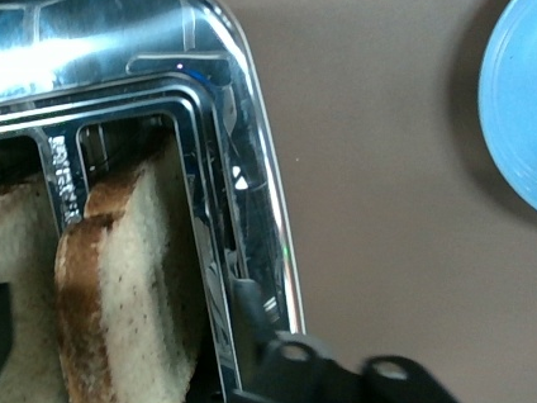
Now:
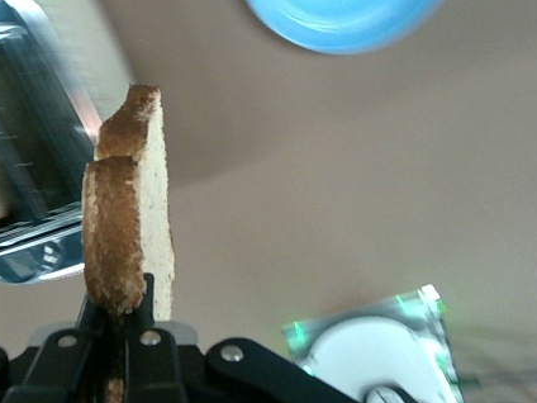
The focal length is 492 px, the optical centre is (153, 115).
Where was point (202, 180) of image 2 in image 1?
hidden
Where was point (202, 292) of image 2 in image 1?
out of view
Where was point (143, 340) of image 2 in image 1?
on the gripper
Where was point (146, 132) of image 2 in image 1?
moved
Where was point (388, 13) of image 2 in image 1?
out of view
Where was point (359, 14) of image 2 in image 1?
out of view
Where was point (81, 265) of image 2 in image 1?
out of view
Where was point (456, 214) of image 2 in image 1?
out of view
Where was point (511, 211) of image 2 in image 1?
out of view
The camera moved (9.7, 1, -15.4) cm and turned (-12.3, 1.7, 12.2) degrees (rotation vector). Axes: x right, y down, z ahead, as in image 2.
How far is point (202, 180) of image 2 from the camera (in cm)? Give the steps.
Match in image 1: hidden, so can't triangulate
Depth ≈ 56.6 cm
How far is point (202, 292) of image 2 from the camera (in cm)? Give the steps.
Match in image 1: out of view, so can't triangulate
Depth ≈ 62.4 cm
